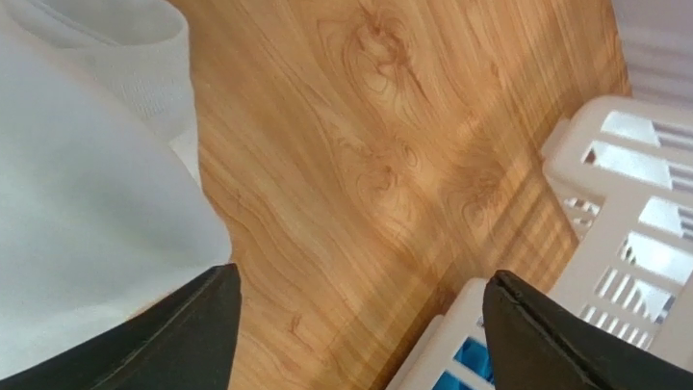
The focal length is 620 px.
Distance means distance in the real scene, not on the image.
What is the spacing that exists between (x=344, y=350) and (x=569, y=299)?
109 millimetres

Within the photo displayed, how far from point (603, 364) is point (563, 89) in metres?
0.302

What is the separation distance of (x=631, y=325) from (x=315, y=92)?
16.7cm

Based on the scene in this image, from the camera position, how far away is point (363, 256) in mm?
291

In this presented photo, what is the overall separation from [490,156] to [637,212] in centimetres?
8.1

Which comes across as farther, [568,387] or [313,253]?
[313,253]

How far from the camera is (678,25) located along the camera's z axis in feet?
1.148

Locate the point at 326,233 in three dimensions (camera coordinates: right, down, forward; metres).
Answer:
(-0.008, 0.017, 0.271)

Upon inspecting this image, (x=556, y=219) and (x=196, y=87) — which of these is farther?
(x=556, y=219)

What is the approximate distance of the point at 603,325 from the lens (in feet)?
0.892

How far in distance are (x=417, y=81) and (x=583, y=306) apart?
0.412ft

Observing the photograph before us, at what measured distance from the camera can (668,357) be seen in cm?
24.4

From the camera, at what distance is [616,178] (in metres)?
0.299

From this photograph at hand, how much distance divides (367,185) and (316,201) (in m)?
0.029

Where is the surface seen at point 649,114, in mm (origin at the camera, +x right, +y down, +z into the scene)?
(155, -41, 313)

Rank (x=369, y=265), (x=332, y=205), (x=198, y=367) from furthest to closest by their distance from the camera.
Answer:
(x=369, y=265)
(x=332, y=205)
(x=198, y=367)

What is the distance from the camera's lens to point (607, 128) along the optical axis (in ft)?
1.047

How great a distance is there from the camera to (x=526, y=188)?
1.213 ft

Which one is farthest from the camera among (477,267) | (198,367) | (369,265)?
(477,267)

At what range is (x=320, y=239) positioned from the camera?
269mm

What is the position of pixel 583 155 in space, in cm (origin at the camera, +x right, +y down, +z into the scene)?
(12.2, -2.0, 31.6)

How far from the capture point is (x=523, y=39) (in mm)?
319

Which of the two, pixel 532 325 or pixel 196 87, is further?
pixel 196 87
